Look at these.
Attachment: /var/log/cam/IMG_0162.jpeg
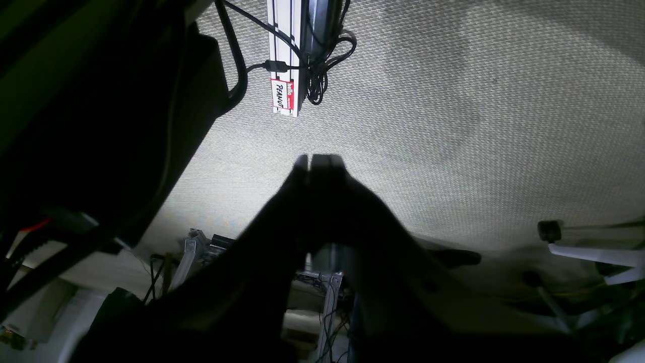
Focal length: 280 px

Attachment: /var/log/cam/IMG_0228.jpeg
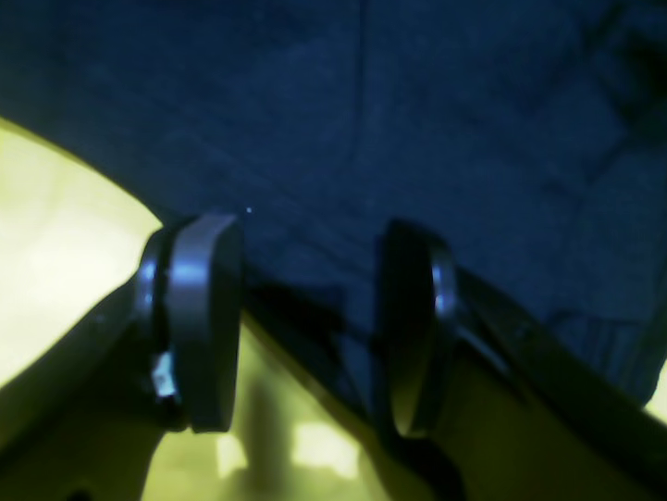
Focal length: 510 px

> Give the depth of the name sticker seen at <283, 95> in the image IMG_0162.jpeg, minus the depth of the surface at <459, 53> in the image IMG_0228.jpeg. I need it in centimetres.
49.1 cm
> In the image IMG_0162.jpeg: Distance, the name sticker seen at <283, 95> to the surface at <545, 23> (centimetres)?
52.1 cm
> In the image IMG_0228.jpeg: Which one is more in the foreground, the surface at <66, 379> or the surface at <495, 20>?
The surface at <66, 379>
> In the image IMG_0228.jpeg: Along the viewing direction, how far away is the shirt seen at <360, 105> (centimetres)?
14.1 cm
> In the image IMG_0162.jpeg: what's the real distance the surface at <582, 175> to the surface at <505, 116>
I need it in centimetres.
31.9 cm
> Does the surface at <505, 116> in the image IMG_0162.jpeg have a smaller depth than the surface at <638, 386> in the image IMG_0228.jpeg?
No
